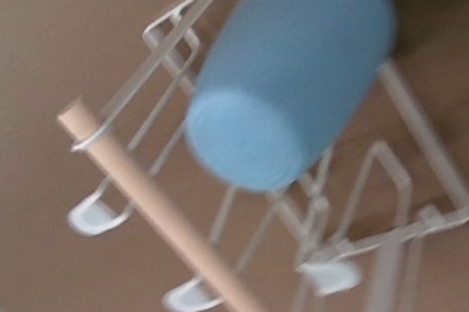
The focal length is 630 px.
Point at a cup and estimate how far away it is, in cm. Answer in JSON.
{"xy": [288, 71], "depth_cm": 26.4}
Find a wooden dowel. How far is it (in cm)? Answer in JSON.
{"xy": [219, 278], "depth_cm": 29.5}
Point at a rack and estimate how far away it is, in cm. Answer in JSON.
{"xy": [388, 246], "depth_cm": 47.2}
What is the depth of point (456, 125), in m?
0.40
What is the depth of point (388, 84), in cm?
39.5
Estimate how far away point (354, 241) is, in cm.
49.3
